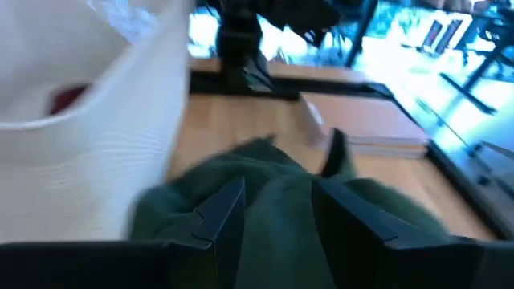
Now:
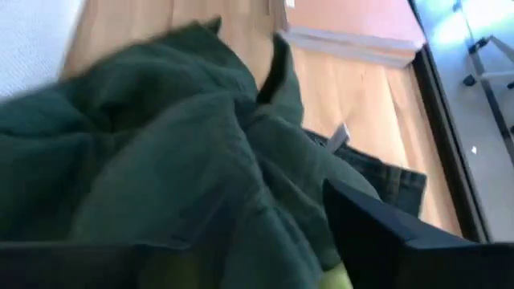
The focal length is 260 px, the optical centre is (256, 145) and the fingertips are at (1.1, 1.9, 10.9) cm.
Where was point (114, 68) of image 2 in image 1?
[203, 170]
